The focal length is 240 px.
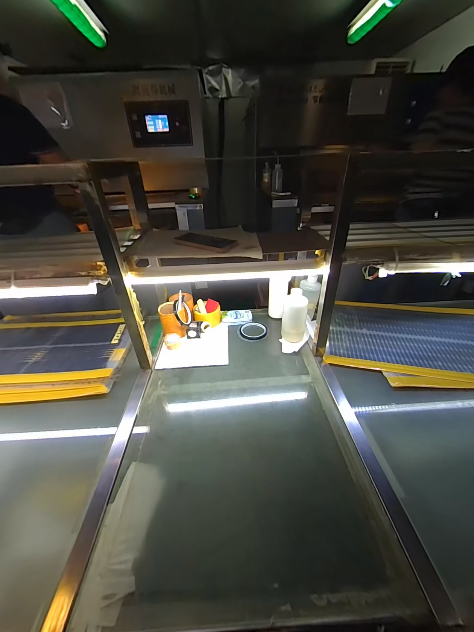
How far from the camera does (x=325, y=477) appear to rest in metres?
0.461

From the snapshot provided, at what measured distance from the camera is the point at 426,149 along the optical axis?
1.501m

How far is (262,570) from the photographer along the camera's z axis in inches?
14.10

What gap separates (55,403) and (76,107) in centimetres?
252.1

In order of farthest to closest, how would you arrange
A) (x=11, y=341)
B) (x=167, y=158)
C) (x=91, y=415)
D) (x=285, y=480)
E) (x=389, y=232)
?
(x=167, y=158) > (x=11, y=341) > (x=389, y=232) > (x=91, y=415) > (x=285, y=480)

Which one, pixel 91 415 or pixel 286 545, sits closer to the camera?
pixel 286 545

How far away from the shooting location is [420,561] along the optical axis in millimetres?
348

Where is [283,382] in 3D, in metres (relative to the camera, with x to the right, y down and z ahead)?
(0.124, 0.177, 0.647)

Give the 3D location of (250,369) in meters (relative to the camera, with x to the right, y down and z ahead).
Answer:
(0.038, 0.153, 0.694)

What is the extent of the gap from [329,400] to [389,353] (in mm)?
687

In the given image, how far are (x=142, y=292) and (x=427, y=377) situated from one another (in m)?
0.956

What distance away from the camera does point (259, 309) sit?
0.955m

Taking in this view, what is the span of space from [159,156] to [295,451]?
8.029ft

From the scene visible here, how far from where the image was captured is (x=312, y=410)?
1.861 ft

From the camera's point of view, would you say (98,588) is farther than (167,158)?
No

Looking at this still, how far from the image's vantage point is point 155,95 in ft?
5.930

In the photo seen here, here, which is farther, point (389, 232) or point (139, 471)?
point (389, 232)

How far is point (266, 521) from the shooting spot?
40.6 centimetres

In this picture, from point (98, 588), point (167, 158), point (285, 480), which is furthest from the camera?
point (167, 158)

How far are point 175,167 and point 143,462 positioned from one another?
2348 mm

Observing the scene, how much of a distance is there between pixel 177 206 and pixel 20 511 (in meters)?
1.525

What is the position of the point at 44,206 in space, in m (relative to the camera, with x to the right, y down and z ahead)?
(-0.974, -0.552, 1.233)

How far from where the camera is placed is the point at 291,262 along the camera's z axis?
63.3cm
